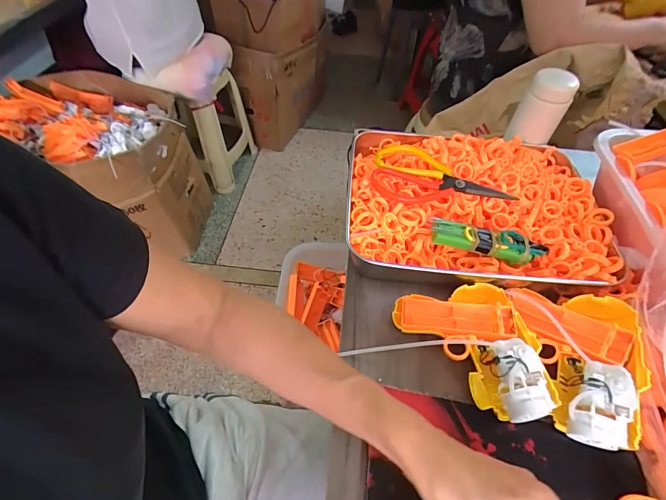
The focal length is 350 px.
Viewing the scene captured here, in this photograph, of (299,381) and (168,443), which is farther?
(168,443)

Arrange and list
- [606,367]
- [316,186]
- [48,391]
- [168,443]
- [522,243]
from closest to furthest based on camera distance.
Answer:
[48,391]
[606,367]
[168,443]
[522,243]
[316,186]

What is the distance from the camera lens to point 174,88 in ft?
4.008

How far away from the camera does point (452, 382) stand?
13.44 inches

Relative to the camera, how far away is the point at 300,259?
0.703m

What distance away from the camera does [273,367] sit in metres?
0.285

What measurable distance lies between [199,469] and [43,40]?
166.2 cm

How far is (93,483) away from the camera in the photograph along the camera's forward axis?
201mm

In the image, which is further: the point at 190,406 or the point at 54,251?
the point at 190,406

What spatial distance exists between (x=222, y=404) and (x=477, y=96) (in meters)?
0.788

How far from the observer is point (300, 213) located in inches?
57.42

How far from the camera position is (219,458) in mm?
385

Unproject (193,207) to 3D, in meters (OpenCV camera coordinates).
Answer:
(-0.506, -0.154, 1.288)

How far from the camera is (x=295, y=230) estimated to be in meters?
1.394

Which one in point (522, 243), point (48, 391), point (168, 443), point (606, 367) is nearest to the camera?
point (48, 391)

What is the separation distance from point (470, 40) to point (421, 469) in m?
0.976

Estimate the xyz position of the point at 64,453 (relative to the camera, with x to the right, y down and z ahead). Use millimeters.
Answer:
(-140, 107, 185)

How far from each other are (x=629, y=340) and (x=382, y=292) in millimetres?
231

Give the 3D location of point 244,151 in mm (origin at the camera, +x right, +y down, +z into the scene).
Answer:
(-421, -467, 1689)

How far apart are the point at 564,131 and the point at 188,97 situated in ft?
3.722

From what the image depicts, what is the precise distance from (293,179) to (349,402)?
4.663 feet

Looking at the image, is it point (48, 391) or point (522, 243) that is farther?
point (522, 243)

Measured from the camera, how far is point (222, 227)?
54.33 inches
